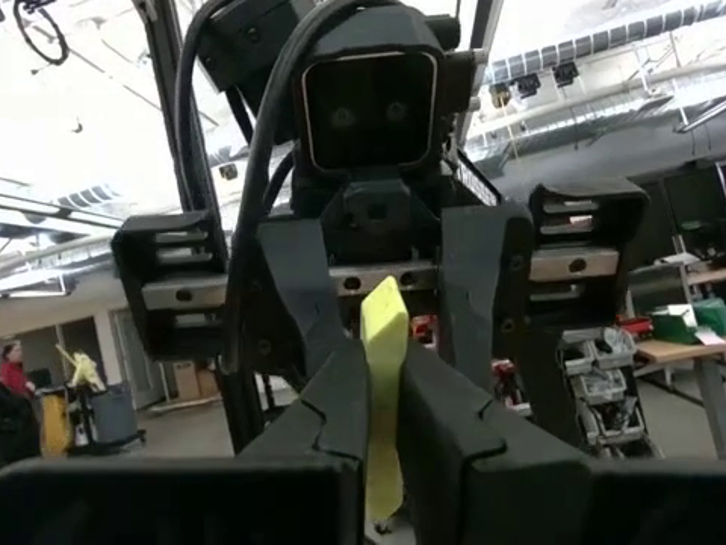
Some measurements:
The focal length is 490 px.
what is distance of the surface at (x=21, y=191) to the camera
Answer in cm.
387.3 cm.
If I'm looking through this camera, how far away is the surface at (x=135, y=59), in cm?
301.1 cm.
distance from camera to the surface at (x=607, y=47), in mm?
3903 mm.
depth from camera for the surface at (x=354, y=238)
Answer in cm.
17.6 cm.
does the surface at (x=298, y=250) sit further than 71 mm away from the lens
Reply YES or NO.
YES.
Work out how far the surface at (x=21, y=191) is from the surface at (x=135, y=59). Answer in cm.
178.3 cm.
